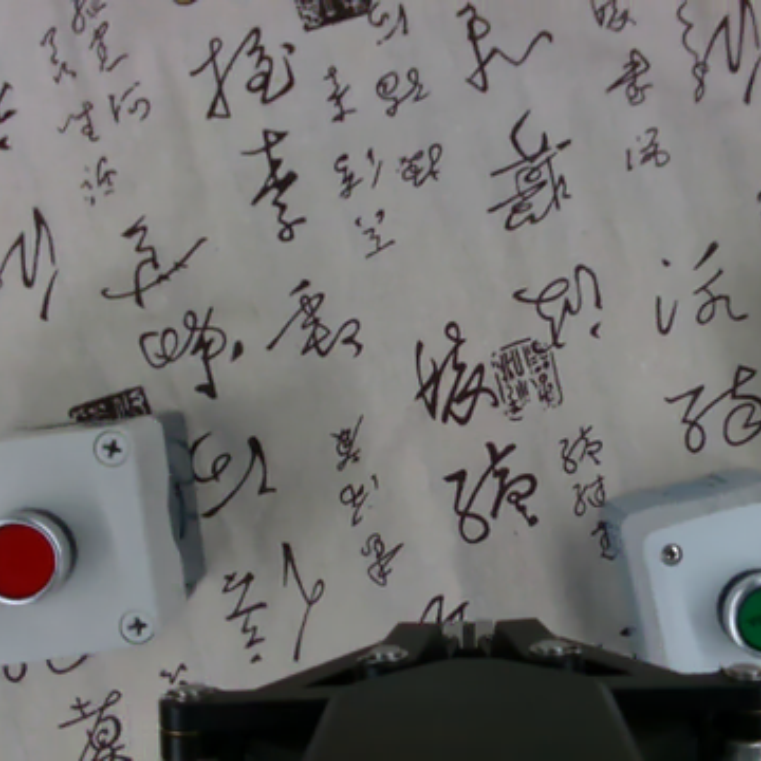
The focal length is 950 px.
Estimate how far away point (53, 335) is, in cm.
38.4
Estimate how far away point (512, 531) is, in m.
0.404
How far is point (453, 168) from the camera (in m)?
0.395
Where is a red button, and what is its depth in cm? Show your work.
Position in the image: (13, 557)
Opposite edges: (0, 594), (33, 528)
Span in pixels = sqrt((33 - 0)^2 + (594 - 528)^2) = 74 px
Real span: about 2.3 cm
Depth = focal length * real span / span in pixels = 950 * 2.3 / 74 = 29.5 cm
